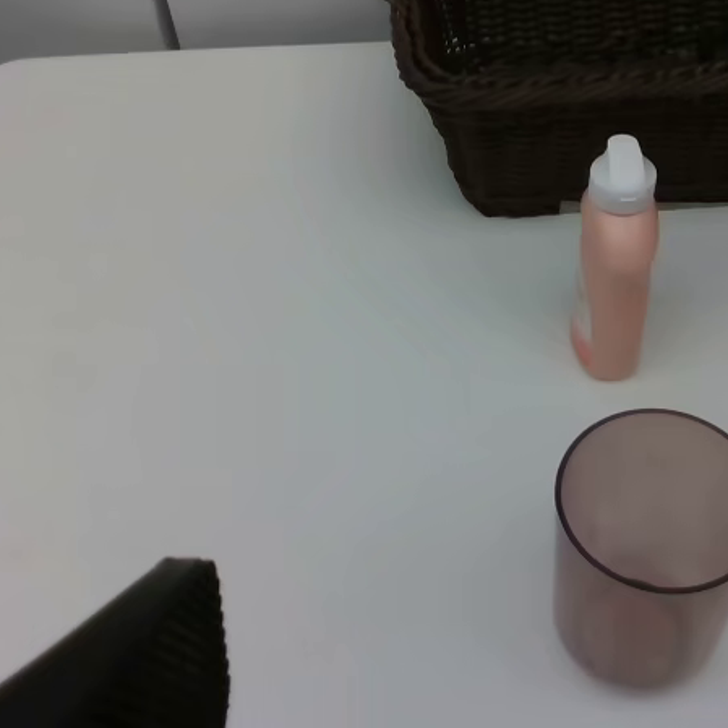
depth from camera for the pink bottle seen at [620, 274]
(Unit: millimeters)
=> 419
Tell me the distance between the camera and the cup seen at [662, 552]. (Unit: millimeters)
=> 389
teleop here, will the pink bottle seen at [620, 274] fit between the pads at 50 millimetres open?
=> yes
